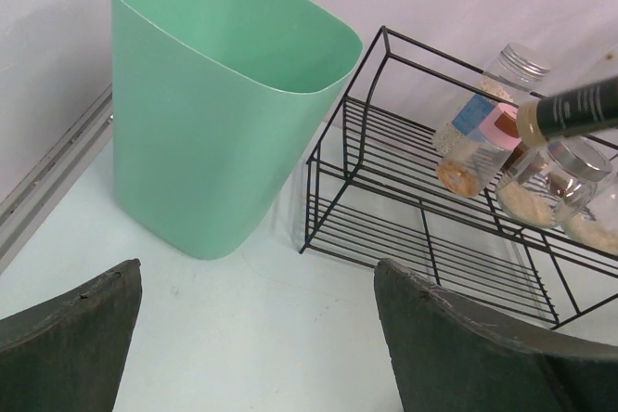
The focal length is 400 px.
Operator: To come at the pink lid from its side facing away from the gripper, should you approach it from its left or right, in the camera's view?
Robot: Right
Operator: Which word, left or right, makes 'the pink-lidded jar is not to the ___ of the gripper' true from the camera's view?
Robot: Left
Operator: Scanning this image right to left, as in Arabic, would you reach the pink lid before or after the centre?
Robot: Before
